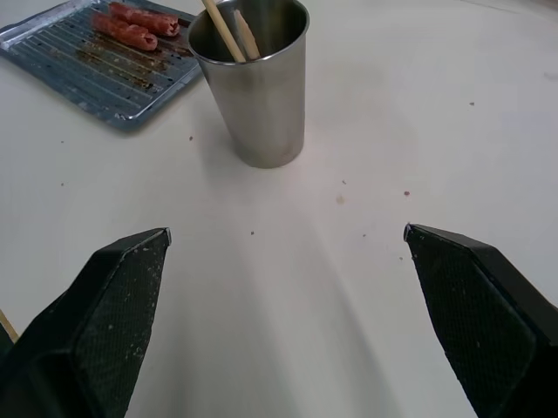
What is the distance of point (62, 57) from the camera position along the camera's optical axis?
348 mm

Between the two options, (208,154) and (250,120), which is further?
(208,154)

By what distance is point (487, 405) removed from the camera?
0.066 meters

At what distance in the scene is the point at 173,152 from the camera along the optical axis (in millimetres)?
265

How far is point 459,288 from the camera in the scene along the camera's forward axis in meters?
0.076

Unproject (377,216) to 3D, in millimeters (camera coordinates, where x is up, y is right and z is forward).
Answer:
(-6, 64, 215)

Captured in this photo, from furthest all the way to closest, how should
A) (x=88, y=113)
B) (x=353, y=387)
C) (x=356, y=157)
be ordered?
(x=88, y=113) > (x=356, y=157) > (x=353, y=387)

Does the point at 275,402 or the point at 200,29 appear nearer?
the point at 275,402

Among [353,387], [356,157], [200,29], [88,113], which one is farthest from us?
[88,113]

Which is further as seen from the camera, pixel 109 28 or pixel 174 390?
pixel 109 28

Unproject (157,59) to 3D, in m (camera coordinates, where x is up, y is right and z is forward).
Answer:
(0.143, -0.112, 0.332)

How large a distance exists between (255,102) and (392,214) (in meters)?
0.107

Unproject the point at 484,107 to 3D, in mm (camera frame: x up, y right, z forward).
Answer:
(74, 157, 254)

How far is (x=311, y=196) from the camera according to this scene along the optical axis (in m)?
0.230

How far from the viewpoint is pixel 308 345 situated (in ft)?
0.582

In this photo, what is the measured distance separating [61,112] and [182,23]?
15.0 cm

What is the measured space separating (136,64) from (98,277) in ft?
1.048

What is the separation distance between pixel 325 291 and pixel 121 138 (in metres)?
0.203

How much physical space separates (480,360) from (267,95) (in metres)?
0.163

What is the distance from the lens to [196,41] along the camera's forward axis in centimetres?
19.7

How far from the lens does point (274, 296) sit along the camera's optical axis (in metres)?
0.194

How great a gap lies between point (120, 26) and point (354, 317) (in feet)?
1.137

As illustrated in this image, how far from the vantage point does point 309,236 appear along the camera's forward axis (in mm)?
213
